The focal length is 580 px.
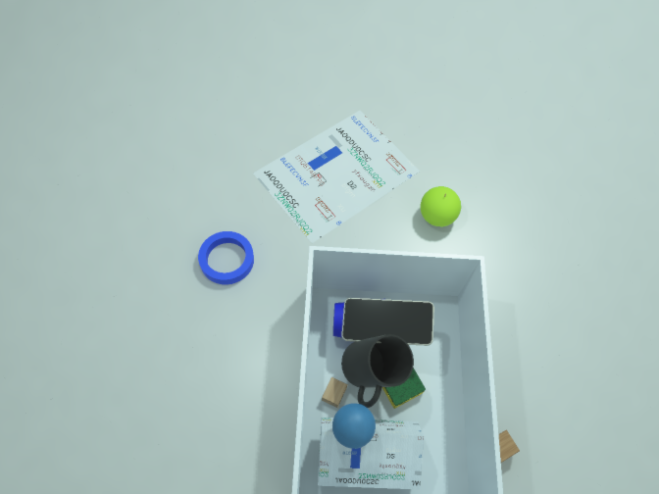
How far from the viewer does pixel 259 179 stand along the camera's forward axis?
4.073 feet

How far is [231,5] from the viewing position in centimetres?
147.3

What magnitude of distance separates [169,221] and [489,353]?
2.229 ft

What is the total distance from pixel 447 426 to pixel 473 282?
0.851ft

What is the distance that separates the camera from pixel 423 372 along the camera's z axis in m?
1.062

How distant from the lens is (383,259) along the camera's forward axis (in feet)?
3.284

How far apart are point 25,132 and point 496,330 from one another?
1070 millimetres

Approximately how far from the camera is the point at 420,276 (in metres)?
1.060

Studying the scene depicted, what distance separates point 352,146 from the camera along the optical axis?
4.233ft

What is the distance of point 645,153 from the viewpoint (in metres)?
1.314

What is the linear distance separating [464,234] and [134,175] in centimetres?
70.1

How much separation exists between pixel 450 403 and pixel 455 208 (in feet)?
1.241

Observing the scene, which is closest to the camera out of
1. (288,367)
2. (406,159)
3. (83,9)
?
(288,367)

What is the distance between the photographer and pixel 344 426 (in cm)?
86.2

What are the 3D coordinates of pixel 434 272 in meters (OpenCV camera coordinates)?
(0.191, 0.047, 1.042)

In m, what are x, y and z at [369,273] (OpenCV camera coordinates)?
(0.073, 0.049, 1.059)

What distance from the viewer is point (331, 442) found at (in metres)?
0.917

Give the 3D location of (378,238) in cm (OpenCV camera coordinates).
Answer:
(10.0, -1.7, 118.8)

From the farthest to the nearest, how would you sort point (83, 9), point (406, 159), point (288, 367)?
point (83, 9) > point (406, 159) > point (288, 367)

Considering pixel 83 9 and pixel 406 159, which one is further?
pixel 83 9

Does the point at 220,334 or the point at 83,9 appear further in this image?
the point at 83,9

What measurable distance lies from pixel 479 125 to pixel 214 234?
653 mm
